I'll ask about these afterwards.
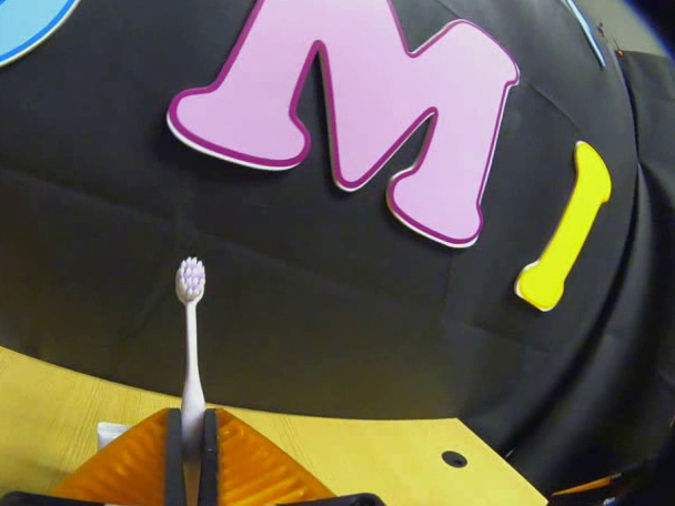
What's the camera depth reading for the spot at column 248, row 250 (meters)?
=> 0.304
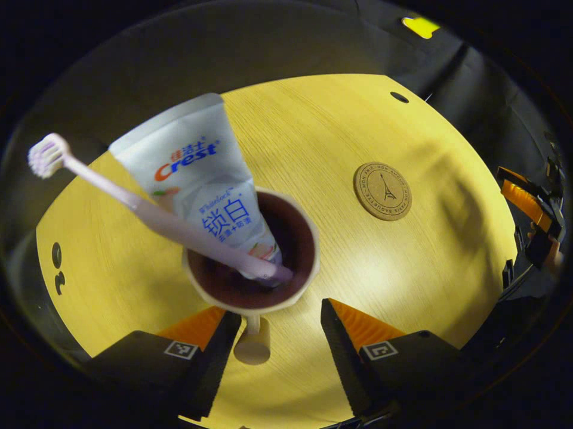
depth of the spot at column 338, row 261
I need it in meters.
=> 0.190
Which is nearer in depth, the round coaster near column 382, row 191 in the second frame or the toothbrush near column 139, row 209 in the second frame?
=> toothbrush
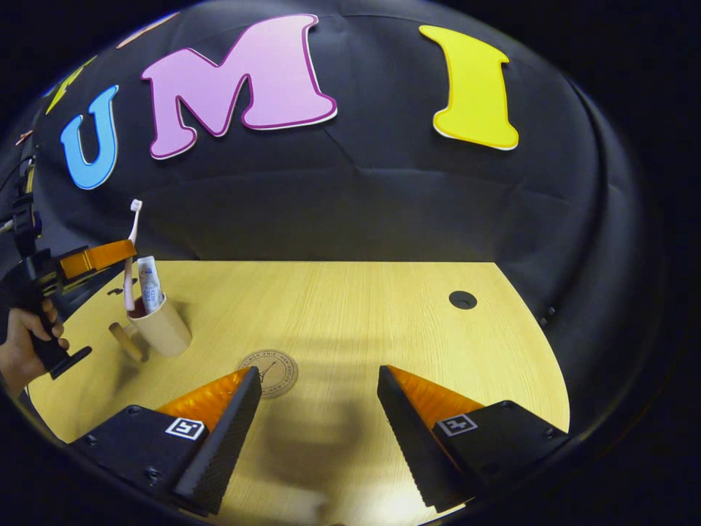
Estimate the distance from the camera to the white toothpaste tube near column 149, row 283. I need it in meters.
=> 0.268
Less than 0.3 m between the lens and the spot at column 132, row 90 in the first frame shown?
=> Yes
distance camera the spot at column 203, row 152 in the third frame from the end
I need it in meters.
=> 0.255
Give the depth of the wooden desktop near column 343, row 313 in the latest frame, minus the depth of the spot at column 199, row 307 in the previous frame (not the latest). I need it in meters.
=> 0.239
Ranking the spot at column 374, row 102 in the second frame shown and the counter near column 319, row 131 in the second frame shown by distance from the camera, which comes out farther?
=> spot at column 374, row 102 in the second frame shown
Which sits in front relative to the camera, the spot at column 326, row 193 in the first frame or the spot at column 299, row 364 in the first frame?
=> spot at column 326, row 193 in the first frame
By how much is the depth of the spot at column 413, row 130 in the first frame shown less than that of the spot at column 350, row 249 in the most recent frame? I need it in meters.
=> 0.203
